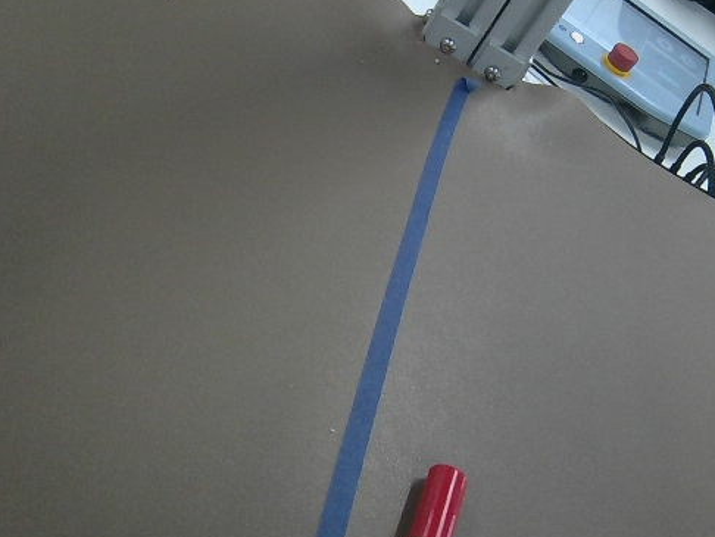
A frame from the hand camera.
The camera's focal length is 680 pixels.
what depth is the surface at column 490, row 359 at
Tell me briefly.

Maybe 30.9 cm.

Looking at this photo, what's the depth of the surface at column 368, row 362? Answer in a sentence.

It's roughly 28.1 cm from the lens.

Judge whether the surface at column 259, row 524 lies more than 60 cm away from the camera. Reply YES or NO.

NO

